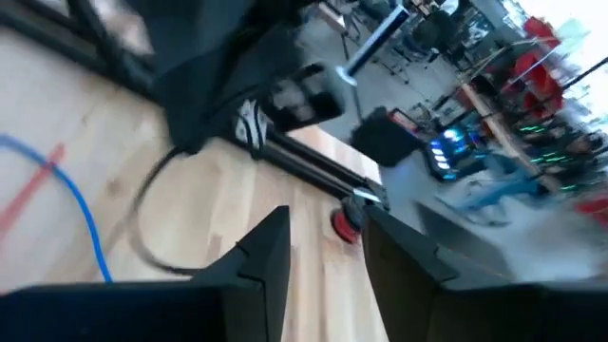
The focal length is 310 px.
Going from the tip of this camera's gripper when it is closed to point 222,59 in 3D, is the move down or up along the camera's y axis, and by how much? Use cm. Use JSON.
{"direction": "up", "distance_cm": 6.7}

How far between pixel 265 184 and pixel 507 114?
3573mm

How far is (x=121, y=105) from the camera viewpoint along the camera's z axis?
408mm

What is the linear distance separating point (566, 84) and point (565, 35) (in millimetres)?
606

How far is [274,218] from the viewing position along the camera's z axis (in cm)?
9.2

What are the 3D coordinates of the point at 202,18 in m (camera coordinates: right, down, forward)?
(-0.043, -0.064, 0.131)

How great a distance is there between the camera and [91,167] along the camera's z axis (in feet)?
1.09

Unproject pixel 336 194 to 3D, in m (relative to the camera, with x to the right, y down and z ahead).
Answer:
(0.063, 0.047, 0.568)

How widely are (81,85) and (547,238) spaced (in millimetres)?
4569

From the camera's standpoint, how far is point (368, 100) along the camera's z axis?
3384 millimetres

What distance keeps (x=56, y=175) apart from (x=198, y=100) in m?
0.28

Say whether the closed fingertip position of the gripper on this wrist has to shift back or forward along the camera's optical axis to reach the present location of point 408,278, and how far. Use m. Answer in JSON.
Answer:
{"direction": "back", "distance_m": 0.036}

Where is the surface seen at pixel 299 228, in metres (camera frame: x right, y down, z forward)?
(-0.005, 0.091, 0.469)

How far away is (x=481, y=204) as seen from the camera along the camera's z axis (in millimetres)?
3096

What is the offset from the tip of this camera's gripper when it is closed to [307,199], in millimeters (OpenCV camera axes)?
(-3, 34, 413)

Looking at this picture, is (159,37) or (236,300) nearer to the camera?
(236,300)

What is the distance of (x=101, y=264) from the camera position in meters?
0.28

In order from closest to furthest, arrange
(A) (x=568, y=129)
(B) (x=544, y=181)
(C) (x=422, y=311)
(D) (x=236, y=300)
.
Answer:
(D) (x=236, y=300), (C) (x=422, y=311), (B) (x=544, y=181), (A) (x=568, y=129)

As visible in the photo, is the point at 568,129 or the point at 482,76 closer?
the point at 568,129

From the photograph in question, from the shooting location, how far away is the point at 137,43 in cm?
50.6

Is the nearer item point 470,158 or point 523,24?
point 470,158

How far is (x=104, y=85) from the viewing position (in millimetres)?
412

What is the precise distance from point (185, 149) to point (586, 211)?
170.48 inches

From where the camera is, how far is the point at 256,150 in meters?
0.50

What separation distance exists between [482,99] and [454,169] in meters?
0.78

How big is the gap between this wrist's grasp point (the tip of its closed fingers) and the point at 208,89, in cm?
7.5

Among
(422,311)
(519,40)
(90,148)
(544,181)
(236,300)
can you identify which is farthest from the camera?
(519,40)
